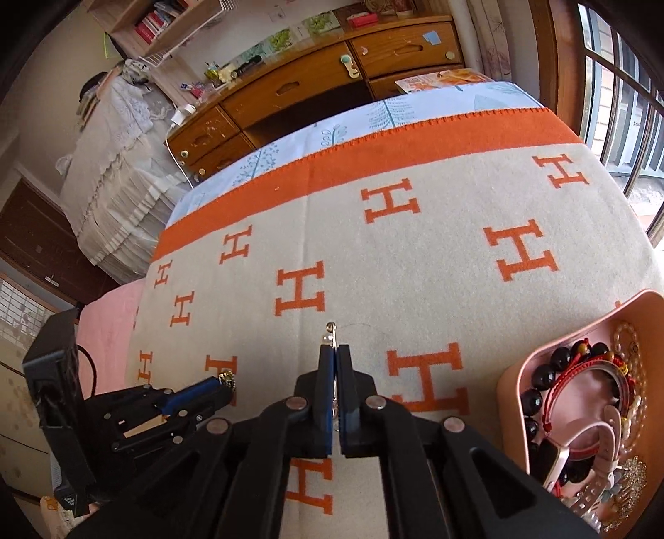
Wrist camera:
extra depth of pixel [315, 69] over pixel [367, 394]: 502 mm
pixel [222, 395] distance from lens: 178 mm
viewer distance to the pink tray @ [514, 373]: 86 mm
